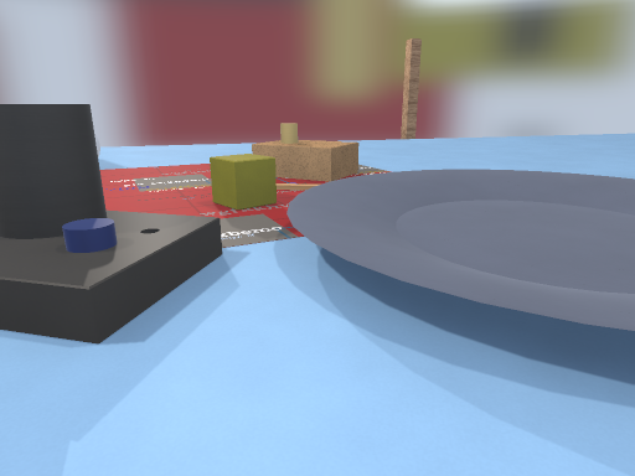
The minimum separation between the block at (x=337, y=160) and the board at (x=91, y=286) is 19.2 cm.
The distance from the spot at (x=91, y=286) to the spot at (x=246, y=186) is 15.9 cm.
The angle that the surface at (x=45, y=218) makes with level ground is 90°.
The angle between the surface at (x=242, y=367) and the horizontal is 0°.
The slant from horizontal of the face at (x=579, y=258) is 0°.
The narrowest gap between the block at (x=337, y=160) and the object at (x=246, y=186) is 8.1 cm.
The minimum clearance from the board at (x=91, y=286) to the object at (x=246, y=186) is 7.7 cm.
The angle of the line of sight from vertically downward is 73°.
